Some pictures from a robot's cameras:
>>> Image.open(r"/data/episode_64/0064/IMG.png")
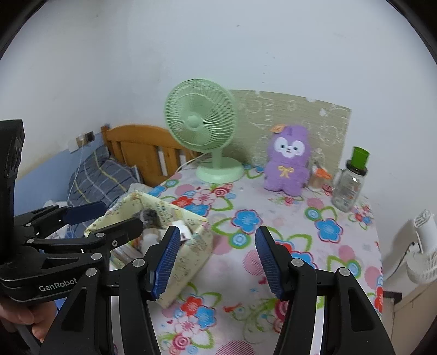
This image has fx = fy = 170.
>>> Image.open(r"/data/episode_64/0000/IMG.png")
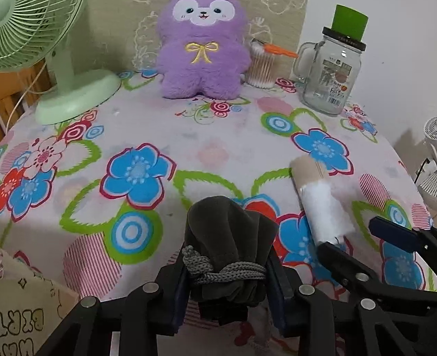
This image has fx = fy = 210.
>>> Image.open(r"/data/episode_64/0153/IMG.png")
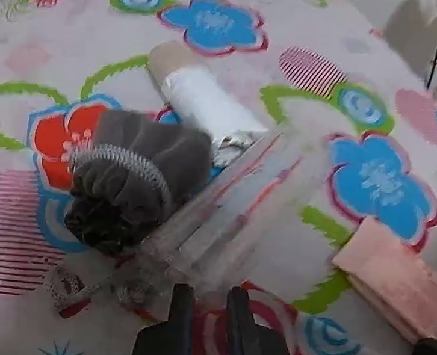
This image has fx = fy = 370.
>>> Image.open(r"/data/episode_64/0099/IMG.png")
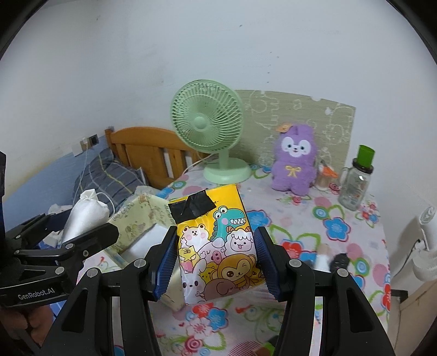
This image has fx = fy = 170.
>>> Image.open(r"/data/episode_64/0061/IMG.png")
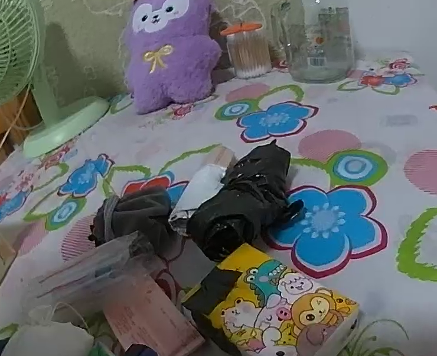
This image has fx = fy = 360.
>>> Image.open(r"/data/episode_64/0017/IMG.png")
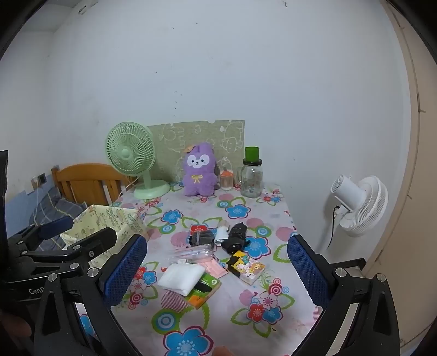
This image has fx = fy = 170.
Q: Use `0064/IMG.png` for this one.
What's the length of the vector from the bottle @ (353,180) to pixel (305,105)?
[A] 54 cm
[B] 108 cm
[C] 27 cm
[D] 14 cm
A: C
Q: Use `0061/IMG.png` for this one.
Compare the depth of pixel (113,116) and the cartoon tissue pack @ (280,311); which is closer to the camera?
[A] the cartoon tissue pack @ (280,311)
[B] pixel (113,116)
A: A
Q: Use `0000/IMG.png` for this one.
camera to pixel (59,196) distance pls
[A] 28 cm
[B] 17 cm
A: B
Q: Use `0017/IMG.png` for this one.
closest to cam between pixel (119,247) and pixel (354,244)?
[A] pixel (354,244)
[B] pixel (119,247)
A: B
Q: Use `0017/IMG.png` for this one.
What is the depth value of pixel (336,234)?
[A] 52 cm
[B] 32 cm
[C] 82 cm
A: C
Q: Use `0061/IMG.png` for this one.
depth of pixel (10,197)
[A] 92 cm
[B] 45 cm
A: B
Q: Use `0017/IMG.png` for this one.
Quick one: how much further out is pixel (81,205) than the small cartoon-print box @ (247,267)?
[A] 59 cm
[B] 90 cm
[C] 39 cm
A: A
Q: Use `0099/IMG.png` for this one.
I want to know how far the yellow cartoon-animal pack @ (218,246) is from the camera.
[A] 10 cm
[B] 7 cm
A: A
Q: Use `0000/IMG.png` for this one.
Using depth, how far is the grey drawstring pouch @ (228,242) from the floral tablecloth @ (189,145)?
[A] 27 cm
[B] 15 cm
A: B
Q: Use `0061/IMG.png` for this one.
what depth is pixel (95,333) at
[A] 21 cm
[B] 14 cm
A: A
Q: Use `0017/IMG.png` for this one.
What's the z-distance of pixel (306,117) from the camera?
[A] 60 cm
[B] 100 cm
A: A
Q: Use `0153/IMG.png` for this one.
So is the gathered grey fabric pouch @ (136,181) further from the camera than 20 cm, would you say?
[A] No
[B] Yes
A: A
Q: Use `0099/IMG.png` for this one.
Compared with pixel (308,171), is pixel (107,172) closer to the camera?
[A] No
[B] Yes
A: A
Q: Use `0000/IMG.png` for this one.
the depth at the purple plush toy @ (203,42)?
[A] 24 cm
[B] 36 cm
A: A
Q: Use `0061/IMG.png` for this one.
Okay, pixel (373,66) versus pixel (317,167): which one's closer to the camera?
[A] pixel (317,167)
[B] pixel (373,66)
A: A
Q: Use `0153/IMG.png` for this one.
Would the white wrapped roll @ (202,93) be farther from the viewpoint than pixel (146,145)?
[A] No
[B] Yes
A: B
